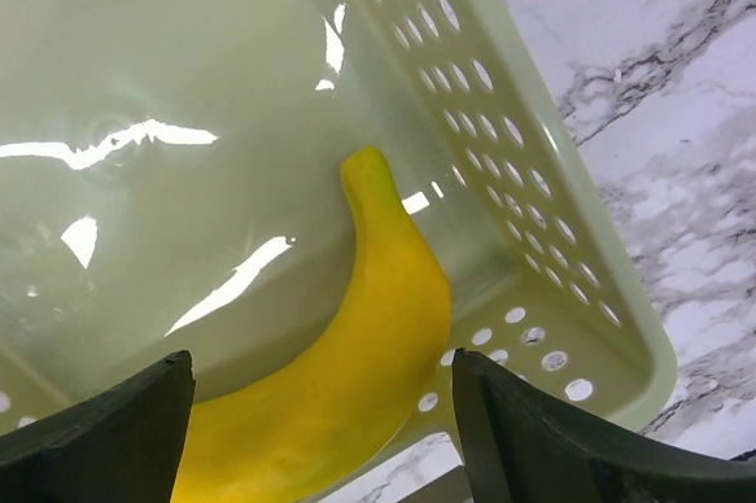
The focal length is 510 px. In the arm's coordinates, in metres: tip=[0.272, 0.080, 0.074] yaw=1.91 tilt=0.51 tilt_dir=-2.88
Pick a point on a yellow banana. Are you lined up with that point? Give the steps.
Yellow banana: pixel (267, 444)
Where the gripper would land: (325, 359)
Gap right in the picture: about -0.017 m
Gap up in the picture: about -0.022 m
Picture right, in the arm's axes = (cos(yaw), sin(yaw)) = (cos(1.91), sin(1.91)) = (-0.333, 0.943)
Picture up, in the arm's axes = (-sin(yaw), cos(yaw)) = (-0.943, -0.333)
Move = gap right * picture right + gap up * picture up = -0.017 * (-0.333, 0.943) + (-0.022) * (-0.943, -0.333) = (0.026, -0.009) m
Target = tip + move = (0.272, 0.080) + (0.026, -0.009) = (0.298, 0.071) m
Length of the move = sqrt(0.026^2 + (-0.009)^2) = 0.028 m
Lined up (within 0.02 m)? 0.028 >= 0.02, so no
